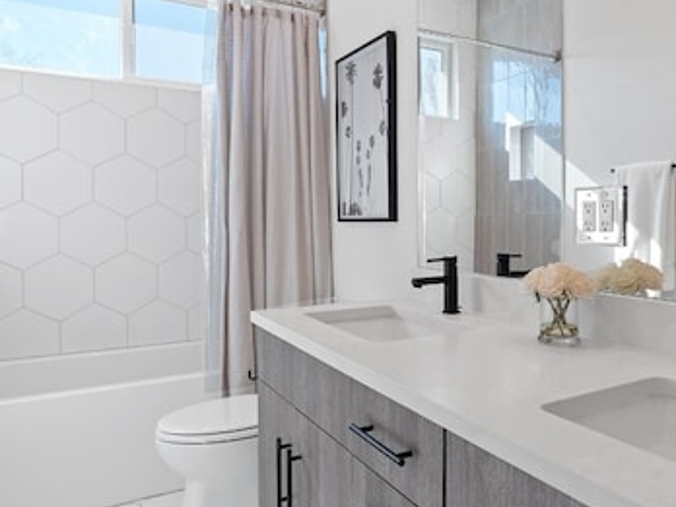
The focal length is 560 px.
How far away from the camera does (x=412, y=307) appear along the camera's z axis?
5.84 ft

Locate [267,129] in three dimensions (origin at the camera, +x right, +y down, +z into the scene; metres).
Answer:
(-0.29, -0.53, 2.44)

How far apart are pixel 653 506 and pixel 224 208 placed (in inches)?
81.2

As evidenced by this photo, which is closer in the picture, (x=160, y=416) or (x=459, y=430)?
(x=459, y=430)

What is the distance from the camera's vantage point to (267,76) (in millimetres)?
2420

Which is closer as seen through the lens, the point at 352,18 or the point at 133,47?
the point at 352,18

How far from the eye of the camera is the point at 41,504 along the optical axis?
90.0 inches

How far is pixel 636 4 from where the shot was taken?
111 cm

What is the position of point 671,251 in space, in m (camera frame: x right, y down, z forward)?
(0.68, 0.00, 1.06)

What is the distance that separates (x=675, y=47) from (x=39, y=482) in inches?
97.8

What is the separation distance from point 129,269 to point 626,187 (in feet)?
8.44

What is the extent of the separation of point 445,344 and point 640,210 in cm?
51

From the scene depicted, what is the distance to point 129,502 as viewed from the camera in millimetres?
2400

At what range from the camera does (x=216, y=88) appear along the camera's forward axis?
2.36 m

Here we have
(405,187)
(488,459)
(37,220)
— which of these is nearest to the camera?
(488,459)

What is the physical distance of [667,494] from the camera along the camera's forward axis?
543 millimetres

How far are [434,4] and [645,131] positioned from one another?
0.93 meters

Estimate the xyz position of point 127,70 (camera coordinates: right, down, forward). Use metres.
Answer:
(-1.06, -0.95, 3.05)

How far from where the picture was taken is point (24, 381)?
113 inches

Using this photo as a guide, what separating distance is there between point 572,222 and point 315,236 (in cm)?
136

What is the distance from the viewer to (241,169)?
236 cm

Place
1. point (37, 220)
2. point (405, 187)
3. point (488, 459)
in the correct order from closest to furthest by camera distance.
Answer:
point (488, 459), point (405, 187), point (37, 220)

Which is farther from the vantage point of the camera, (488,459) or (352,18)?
(352,18)
